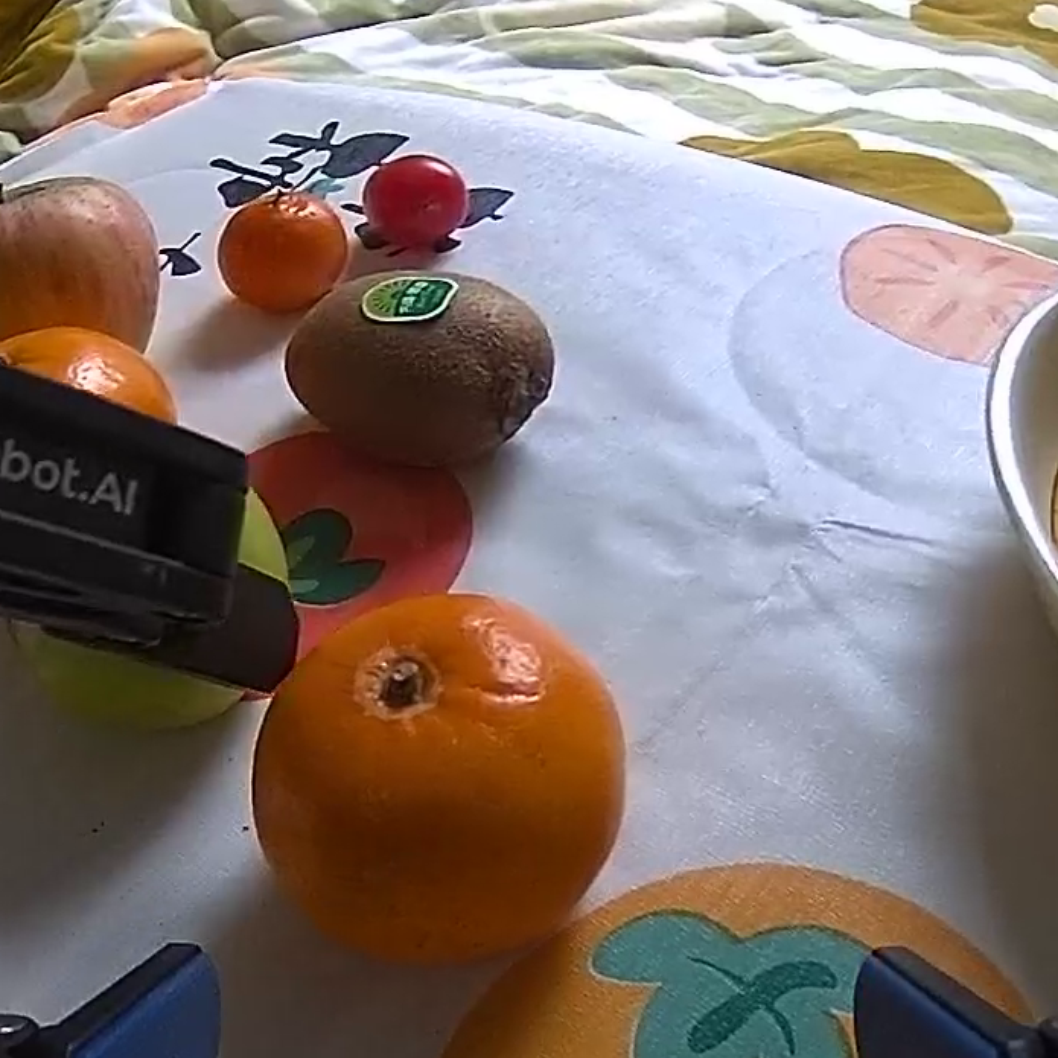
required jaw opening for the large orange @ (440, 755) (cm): 5.4
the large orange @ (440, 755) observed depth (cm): 15.4
